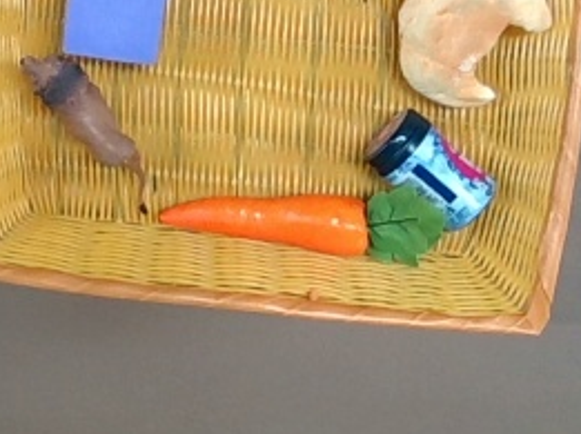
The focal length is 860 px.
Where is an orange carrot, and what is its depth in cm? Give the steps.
Location: (319, 223)
Edge pixels: (172, 225), (366, 225)
Apparent size = 366 - 172 = 194 px
Actual size ~ 13.3 cm
Depth = focal length * actual size / apparent size = 860 * 13.3 / 194 = 59.0 cm
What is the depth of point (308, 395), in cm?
63.0
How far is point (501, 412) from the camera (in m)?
0.628
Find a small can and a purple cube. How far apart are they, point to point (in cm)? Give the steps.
Small can: at (408, 152), depth ~ 55.7 cm
Purple cube: at (116, 1), depth ~ 53.1 cm
Difference across the image ~ 20.7 cm
Depth difference = 55.7 - 53.1 = 2.6 cm
Distance = sqrt(difference across the image**2 + depth difference**2) = sqrt(20.7**2 + 2.6**2) = 20.9 cm
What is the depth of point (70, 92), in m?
0.537
